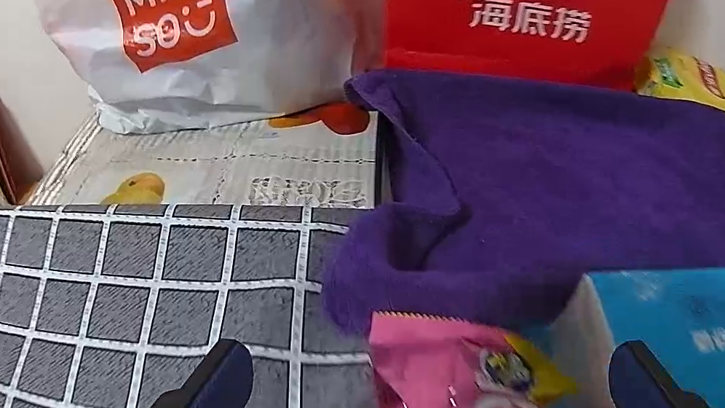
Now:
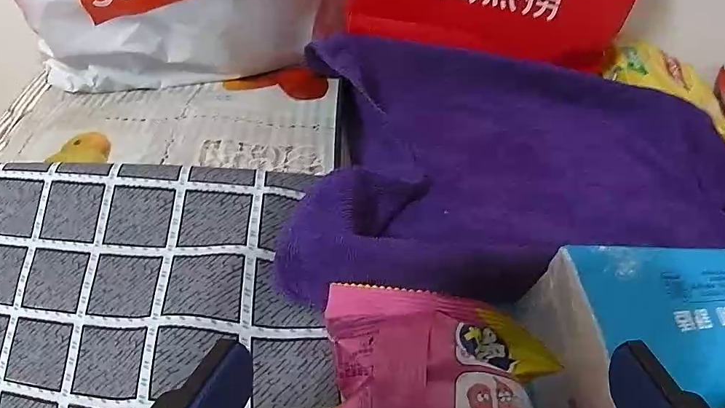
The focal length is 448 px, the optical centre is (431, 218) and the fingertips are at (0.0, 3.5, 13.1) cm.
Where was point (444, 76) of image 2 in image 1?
[478, 105]
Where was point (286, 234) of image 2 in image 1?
[332, 268]
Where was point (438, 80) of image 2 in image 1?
[474, 108]
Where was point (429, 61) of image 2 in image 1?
[464, 92]
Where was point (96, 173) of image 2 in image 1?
[152, 214]
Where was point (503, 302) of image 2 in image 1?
[534, 327]
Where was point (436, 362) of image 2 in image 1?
[459, 386]
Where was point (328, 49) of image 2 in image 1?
[366, 85]
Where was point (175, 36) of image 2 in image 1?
[219, 79]
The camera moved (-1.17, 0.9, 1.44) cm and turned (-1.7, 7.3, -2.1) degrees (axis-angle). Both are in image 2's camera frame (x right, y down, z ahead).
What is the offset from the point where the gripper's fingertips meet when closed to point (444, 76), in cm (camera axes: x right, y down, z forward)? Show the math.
In image 1: (478, 105)
Lens distortion: too large to triangulate
Depth ≈ 33.3 cm
Right of the camera ≈ 1.0 cm
Down from the camera ≈ -11.0 cm
Offset = (right, down, depth) - fingertips = (1.0, -11.0, 33.3) - (0.0, 3.5, 13.1) = (1.0, -14.5, 20.2) cm
Between the fingers? no
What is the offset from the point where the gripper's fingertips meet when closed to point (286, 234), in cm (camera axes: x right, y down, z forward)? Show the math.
In image 1: (332, 268)
Lens distortion: too large to triangulate
Depth ≈ 18.8 cm
Right of the camera ≈ -6.3 cm
Down from the camera ≈ 0.7 cm
Offset = (right, down, depth) - fingertips = (-6.3, 0.7, 18.8) - (0.0, 3.5, 13.1) = (-6.3, -2.8, 5.7) cm
Between the fingers? no
